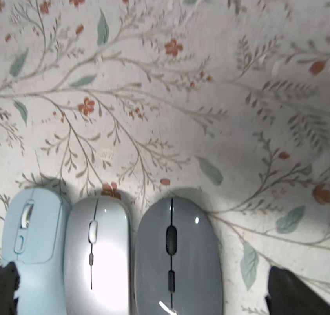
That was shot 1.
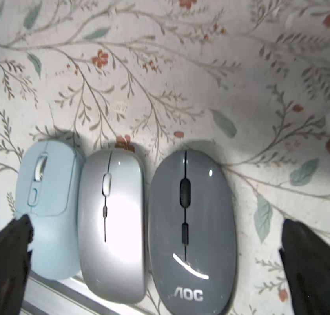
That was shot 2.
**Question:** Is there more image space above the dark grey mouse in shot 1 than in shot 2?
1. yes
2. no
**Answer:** 1.

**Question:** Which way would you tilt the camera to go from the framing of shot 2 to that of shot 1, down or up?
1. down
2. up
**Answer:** 2.

